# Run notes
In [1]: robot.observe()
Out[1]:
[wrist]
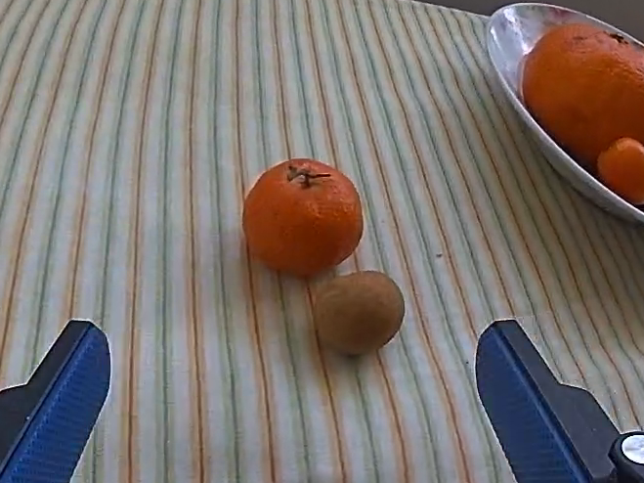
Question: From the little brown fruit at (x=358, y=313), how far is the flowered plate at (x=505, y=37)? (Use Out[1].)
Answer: About 7.3in, straight-line.

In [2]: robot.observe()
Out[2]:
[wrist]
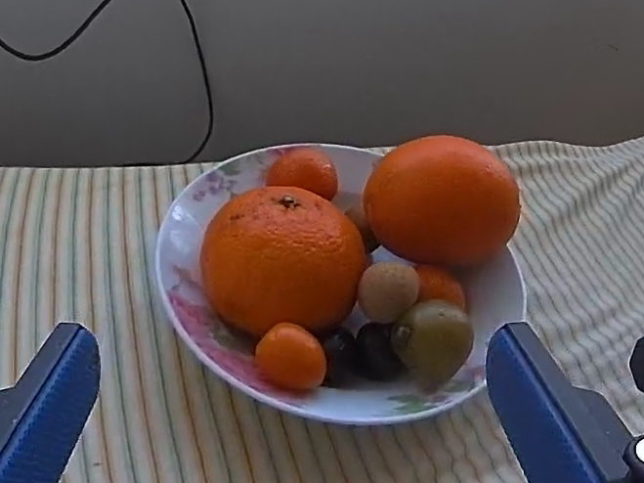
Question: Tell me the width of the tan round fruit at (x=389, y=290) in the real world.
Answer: Looks like 1.0in.

